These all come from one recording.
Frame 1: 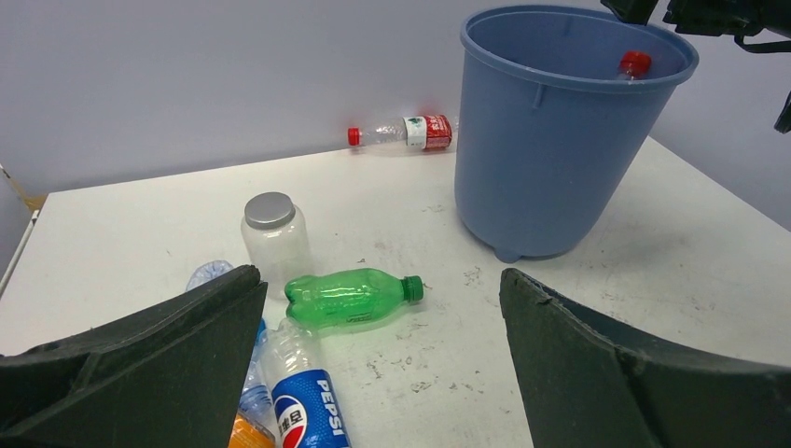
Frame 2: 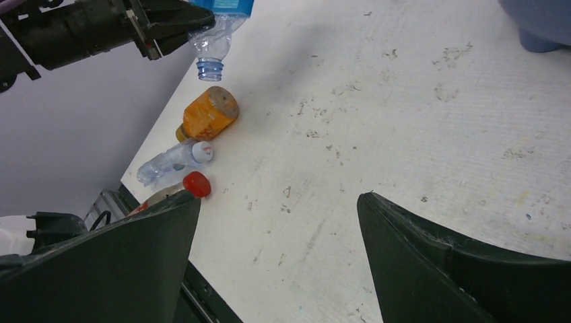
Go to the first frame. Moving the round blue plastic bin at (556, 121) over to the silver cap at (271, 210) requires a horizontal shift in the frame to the left.
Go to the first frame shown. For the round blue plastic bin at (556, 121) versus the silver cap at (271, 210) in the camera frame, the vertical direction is up.
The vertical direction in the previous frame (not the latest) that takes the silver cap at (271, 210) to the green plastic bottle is down.
